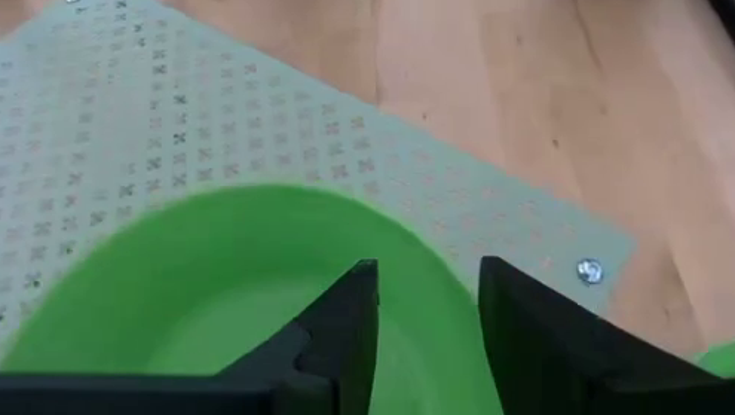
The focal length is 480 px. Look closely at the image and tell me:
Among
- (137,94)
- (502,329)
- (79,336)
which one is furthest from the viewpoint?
(137,94)

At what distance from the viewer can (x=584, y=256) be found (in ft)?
0.562

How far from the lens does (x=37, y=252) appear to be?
0.192 m

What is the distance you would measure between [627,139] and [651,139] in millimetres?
17

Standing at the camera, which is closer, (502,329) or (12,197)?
(502,329)

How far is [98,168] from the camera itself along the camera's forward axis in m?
0.213

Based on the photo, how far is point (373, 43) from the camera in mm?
430

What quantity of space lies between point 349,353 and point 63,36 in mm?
284

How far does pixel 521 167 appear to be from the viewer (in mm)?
352

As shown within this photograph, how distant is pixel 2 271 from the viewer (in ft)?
0.618

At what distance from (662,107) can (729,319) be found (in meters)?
0.169

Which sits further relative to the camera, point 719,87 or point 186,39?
point 719,87

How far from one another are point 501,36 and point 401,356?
1.192 feet

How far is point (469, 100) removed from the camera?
0.389m

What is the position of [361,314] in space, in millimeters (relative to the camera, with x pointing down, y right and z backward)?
(17, -1, -77)

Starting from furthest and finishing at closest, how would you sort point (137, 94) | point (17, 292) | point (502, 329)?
point (137, 94)
point (17, 292)
point (502, 329)

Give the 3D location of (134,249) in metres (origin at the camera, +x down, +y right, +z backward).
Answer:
(0.012, -0.066, -0.137)

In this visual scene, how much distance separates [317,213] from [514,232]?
0.257 feet

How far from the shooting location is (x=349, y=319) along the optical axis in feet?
0.242

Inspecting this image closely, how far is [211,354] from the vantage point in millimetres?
143

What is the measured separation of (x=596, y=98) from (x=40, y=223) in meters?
0.380

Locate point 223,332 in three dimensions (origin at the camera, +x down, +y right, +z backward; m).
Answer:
(0.037, -0.043, -0.145)

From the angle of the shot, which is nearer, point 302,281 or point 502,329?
point 502,329
